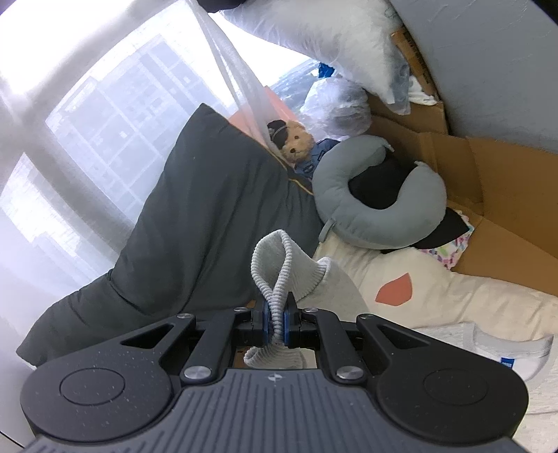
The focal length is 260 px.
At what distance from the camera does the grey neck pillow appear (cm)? 50.4 centimeters
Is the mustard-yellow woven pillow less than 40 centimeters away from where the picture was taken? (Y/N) I don't see a mustard-yellow woven pillow.
